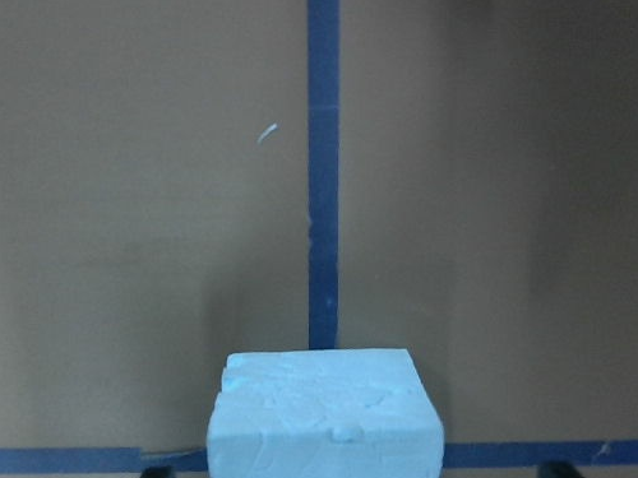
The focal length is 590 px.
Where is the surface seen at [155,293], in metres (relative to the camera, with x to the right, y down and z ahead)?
(-0.055, 0.018, 0.197)

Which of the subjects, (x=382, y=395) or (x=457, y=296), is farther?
(x=457, y=296)

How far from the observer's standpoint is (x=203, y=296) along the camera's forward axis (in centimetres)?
19.8

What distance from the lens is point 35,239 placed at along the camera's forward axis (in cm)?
19.3

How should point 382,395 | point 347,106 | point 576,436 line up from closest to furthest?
point 382,395 < point 347,106 < point 576,436

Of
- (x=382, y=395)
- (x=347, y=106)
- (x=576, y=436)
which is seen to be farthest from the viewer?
(x=576, y=436)

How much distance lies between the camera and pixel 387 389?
0.170 m

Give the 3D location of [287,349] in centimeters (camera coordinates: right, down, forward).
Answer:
(-1.1, 3.8, 20.2)

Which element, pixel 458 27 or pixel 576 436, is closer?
pixel 458 27

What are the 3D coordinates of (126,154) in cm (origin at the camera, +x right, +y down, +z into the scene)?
(-6.1, -2.7, 19.0)

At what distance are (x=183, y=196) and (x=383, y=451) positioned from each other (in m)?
0.101

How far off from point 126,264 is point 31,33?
77 mm

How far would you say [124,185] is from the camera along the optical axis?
19.1 cm

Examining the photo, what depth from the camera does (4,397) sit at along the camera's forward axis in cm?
20.1

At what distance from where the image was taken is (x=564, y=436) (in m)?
0.210

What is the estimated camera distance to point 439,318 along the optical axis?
0.660ft

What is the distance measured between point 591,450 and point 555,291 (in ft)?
0.203

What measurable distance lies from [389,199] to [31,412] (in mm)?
144

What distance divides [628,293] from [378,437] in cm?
11.1

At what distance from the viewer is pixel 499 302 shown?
201 mm

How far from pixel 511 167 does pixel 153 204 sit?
0.116 meters

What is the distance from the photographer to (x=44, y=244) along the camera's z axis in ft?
0.634

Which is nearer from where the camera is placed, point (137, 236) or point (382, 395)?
point (382, 395)
